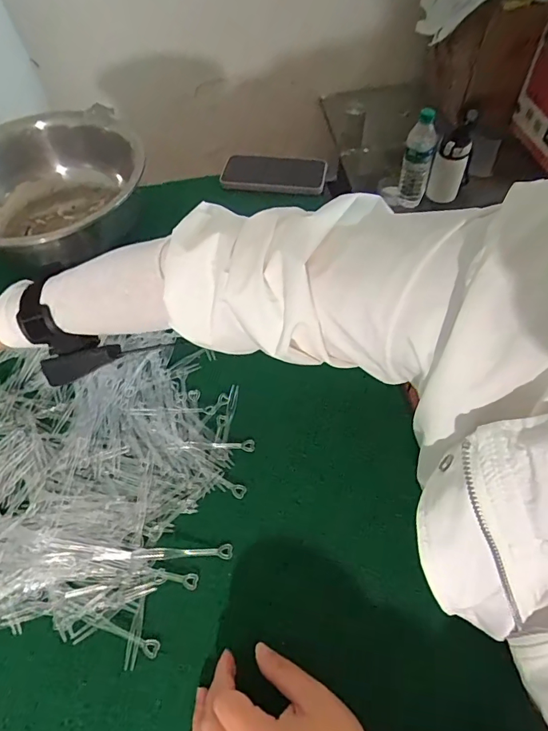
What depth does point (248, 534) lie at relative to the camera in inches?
15.94

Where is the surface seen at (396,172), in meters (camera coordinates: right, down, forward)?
(0.400, -0.630, 1.451)

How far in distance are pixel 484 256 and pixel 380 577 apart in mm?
282

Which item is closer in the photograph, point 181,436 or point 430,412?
point 430,412

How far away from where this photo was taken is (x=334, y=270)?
276 mm

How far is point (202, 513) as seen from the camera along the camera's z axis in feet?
1.367

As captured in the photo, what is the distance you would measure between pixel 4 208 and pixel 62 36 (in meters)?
0.893

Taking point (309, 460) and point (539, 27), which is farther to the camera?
point (539, 27)

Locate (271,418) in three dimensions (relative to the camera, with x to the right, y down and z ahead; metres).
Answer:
(-0.003, 0.054, 0.455)

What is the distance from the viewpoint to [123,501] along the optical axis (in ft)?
1.374

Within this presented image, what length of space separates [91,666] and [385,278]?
0.371m

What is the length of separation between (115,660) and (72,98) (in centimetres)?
155.1

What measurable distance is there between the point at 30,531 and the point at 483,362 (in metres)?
0.400

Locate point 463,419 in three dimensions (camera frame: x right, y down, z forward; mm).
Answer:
(104, 30, 244)

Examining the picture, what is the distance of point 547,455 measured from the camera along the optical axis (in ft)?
0.643

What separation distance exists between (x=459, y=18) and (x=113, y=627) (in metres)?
1.359

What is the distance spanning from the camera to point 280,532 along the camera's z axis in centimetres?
40.3

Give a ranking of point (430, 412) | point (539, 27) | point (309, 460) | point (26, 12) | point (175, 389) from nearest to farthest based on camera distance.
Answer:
point (430, 412) < point (309, 460) < point (175, 389) < point (539, 27) < point (26, 12)

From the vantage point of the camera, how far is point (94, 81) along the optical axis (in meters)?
1.305

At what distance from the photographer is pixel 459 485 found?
0.775 feet

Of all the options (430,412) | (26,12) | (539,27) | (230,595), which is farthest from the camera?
(26,12)

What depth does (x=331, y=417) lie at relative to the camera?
0.433 m

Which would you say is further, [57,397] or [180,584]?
[57,397]
